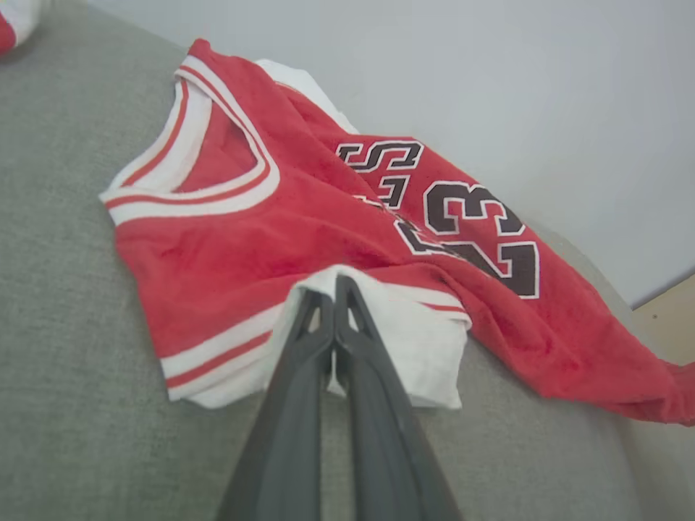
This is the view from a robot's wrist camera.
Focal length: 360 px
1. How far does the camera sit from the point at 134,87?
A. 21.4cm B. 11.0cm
A
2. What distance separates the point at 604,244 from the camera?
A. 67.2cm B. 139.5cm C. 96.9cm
C
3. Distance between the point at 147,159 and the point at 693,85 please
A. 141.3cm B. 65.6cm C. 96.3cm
C
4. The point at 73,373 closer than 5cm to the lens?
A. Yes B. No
B
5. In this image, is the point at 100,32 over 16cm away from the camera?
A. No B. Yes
B
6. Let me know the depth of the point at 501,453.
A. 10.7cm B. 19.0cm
B
